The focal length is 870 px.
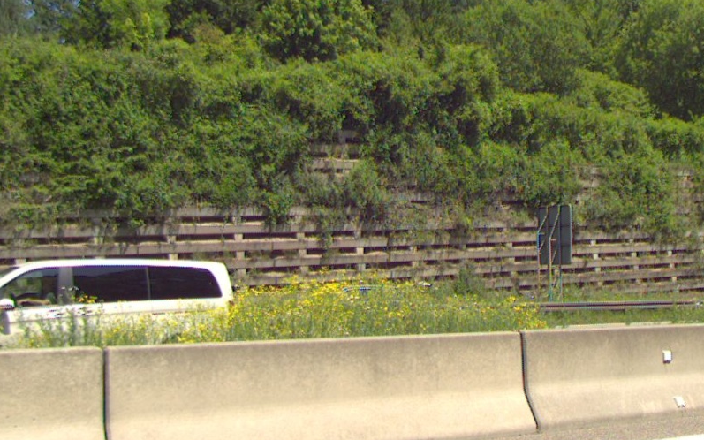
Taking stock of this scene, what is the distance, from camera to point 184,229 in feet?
98.7

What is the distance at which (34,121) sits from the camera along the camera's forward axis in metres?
28.3

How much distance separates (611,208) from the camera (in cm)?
3930

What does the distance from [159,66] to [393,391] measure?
25.4 m

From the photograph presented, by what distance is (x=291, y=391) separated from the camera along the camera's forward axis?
638 centimetres

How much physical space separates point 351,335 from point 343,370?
27 cm

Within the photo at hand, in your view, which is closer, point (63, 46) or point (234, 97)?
point (63, 46)

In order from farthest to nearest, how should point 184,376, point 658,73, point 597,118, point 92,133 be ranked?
1. point 658,73
2. point 597,118
3. point 92,133
4. point 184,376

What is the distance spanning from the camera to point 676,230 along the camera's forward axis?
136 feet

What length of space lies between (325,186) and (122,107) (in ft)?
25.3

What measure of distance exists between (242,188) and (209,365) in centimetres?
2531

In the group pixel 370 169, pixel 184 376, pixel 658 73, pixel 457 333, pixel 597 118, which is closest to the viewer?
pixel 184 376

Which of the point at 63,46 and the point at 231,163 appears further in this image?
the point at 231,163

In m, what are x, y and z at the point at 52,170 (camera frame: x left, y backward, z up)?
(9.50, -28.10, 1.50)

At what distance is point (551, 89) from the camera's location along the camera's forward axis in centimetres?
3959

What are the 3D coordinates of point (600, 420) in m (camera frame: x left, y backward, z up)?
(-2.17, -7.45, -1.67)

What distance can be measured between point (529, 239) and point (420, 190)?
5.55 m

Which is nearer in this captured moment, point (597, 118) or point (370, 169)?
point (370, 169)

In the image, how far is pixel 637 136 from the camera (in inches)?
1634

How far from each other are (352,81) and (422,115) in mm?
4023

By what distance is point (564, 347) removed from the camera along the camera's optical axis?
25.3ft

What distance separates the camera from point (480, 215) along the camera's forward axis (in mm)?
35931

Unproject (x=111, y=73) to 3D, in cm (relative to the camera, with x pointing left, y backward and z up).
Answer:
(803, -2971, 469)
